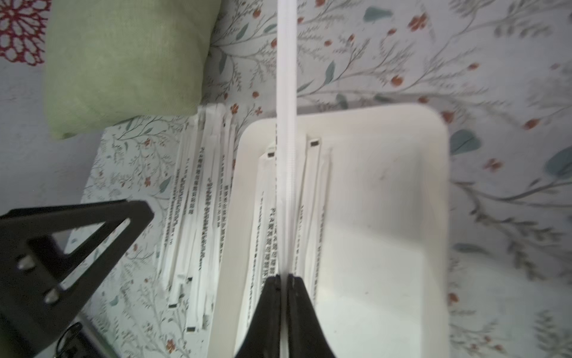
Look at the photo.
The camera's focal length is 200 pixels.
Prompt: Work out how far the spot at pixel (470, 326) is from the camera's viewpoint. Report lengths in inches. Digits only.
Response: 5.8

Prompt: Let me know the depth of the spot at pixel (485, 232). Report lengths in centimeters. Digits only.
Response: 15.3

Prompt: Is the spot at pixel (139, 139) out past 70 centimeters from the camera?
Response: no

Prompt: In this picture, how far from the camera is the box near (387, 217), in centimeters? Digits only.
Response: 18.2

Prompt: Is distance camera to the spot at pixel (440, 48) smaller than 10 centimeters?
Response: no

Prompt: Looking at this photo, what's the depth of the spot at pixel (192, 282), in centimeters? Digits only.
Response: 25.9

